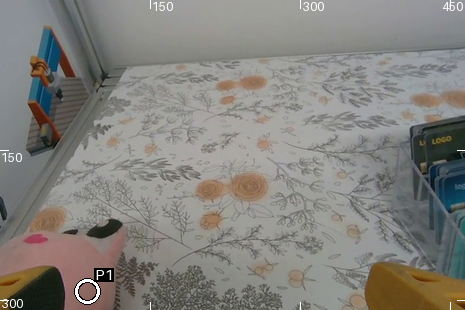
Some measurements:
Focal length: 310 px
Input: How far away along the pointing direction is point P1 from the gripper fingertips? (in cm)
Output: 7
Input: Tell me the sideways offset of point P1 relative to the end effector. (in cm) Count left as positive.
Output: 8
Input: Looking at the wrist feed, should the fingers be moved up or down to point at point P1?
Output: down
